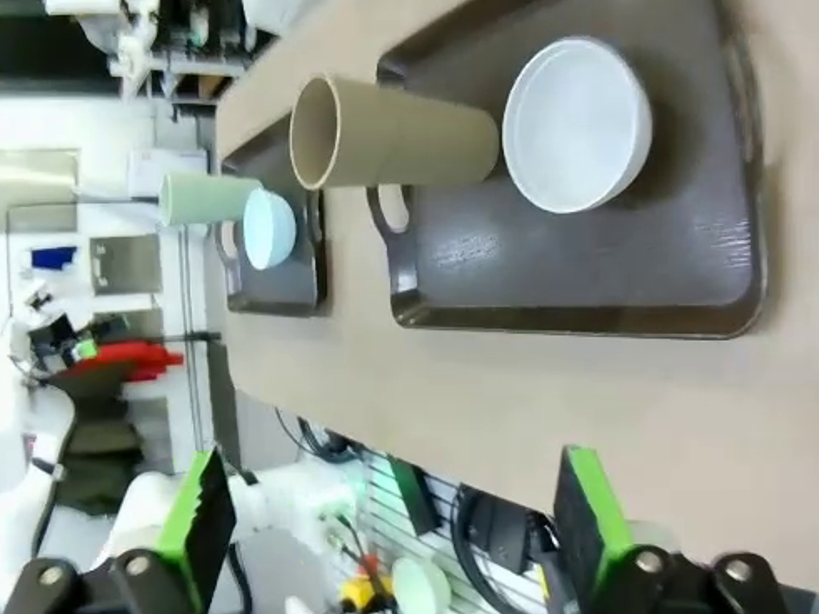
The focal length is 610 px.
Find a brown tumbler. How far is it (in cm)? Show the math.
Pixel: (394, 134)
Edges: (394, 87), (394, 184)
Size in the image = 184 − 87 = 97 px
Physical size ≈ 7.7 cm
Distance from the camera = focal length × physical size / size in the image = 610 × 7.7 / 97 = 48.4 cm
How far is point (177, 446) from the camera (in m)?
4.515
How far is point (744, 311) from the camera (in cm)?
31.3
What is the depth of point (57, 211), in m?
4.054
